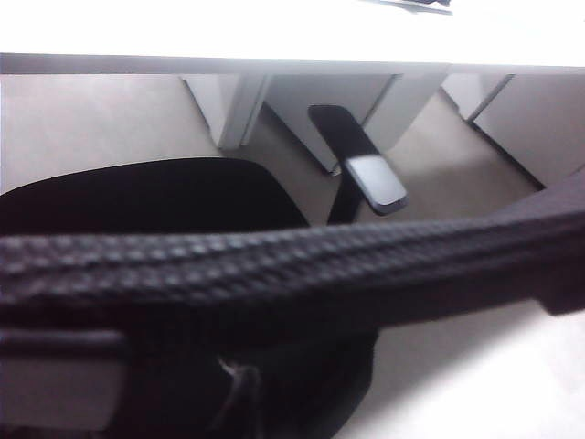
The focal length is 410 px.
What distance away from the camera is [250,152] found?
1470 mm

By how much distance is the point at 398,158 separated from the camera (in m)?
1.824

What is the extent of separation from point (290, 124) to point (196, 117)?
366 millimetres

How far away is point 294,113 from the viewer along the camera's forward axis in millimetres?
1624

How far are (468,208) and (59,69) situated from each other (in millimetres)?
1684

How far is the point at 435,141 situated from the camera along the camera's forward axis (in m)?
2.023

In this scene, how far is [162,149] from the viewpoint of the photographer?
4.482ft

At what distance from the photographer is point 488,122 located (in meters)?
2.275

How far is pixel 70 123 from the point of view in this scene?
1282mm

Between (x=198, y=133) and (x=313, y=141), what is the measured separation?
0.423m

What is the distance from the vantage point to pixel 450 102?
7.591 ft

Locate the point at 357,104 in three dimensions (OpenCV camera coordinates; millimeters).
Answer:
(192, -386, 1384)

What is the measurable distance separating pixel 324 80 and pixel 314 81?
0.053 m

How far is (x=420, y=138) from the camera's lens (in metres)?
1.978

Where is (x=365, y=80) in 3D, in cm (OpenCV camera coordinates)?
(20.7, -45.0, 132.9)

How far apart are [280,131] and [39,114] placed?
78.6 centimetres

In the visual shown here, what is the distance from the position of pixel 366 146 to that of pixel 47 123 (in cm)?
102.6

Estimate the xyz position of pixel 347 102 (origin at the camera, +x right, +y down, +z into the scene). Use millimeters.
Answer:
(162, -401, 1413)
